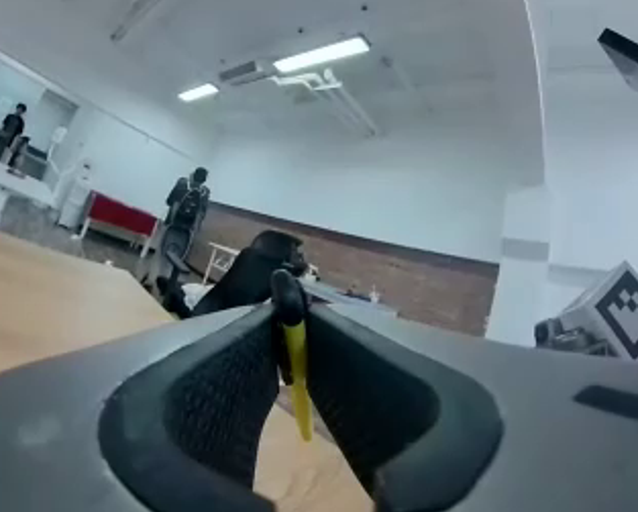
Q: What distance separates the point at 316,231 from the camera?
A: roughly 4.13 metres
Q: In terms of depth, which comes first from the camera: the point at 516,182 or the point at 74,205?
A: the point at 516,182
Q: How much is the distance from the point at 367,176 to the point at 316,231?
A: roughly 0.99 metres
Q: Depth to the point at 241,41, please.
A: roughly 3.29 metres
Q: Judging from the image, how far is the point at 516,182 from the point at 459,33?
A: roughly 1.47 metres
